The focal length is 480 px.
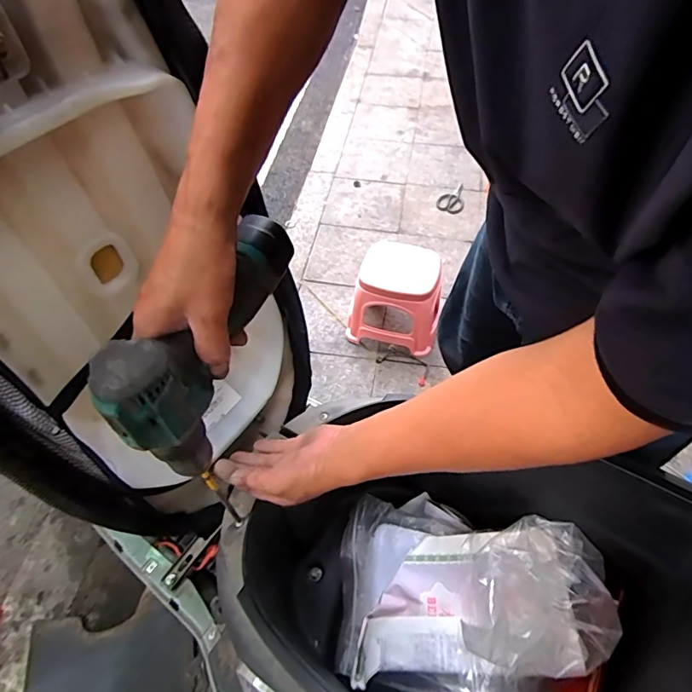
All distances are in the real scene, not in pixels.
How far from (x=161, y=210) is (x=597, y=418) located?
0.401m

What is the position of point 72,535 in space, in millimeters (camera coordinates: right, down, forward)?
(-631, 438, 1109)

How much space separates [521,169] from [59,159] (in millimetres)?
339

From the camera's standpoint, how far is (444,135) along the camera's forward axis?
6.887ft

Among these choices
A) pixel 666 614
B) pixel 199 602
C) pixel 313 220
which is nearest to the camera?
pixel 666 614

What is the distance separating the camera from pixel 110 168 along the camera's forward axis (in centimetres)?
40.5

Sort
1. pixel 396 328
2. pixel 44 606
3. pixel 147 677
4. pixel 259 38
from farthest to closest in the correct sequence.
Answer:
pixel 396 328, pixel 44 606, pixel 147 677, pixel 259 38

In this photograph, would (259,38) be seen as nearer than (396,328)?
Yes

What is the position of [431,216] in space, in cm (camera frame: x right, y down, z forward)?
(31.8, -47.9, 178.1)

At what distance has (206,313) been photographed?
34.3 centimetres

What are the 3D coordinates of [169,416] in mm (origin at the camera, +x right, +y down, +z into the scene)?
(-128, 51, 347)

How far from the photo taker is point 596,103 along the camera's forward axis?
0.539ft

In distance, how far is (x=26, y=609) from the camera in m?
1.011

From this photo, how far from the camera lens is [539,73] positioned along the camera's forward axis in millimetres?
189

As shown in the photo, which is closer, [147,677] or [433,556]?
[433,556]

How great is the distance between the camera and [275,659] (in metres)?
0.413

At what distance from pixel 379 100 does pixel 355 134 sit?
287mm

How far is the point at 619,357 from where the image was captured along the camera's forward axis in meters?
0.212

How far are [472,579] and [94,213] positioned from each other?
54.9 cm

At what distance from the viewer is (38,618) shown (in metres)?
1.003

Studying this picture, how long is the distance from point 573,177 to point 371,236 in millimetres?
1545

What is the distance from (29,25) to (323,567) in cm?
65.3
